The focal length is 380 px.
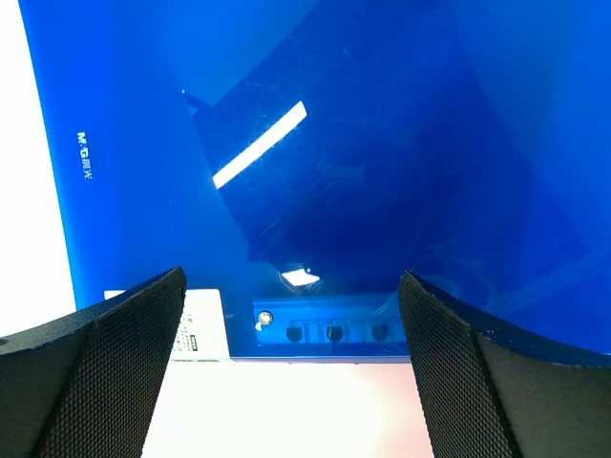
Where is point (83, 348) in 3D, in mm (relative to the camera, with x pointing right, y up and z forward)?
(-49, -26, 82)

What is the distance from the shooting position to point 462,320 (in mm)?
93

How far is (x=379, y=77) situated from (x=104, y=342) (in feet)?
0.501

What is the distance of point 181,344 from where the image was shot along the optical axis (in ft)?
0.699

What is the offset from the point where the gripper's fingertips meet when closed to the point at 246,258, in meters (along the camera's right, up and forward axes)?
(-0.025, 0.003, 0.050)

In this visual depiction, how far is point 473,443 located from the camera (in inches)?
3.26

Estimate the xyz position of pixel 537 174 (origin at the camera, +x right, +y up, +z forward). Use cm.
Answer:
(10.9, 2.7, 17.3)

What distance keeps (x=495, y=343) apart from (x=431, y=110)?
126mm

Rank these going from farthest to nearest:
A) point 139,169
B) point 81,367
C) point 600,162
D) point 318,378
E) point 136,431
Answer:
point 318,378 > point 139,169 > point 600,162 > point 136,431 > point 81,367

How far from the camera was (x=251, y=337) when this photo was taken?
208 millimetres

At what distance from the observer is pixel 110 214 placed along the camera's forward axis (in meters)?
0.206

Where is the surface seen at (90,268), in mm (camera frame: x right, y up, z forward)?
(-124, -22, 215)

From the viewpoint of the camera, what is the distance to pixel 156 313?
120 mm

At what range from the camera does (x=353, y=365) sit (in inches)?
8.55

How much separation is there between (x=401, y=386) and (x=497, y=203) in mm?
116

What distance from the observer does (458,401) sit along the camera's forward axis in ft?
0.297

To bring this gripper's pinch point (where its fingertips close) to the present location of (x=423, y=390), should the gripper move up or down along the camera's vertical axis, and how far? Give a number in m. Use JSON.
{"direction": "down", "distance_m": 0.032}

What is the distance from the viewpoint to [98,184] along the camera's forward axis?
0.667 ft

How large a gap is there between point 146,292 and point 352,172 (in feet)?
0.363

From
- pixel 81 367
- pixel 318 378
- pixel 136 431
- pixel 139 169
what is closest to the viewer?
pixel 81 367

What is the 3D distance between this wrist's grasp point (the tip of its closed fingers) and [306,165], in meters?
0.062

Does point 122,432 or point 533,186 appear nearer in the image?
point 122,432

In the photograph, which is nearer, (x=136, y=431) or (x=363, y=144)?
(x=136, y=431)

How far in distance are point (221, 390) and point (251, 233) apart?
0.357ft

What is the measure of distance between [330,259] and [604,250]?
0.430ft

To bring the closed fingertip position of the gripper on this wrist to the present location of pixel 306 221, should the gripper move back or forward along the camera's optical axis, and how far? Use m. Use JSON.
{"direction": "forward", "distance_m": 0.042}
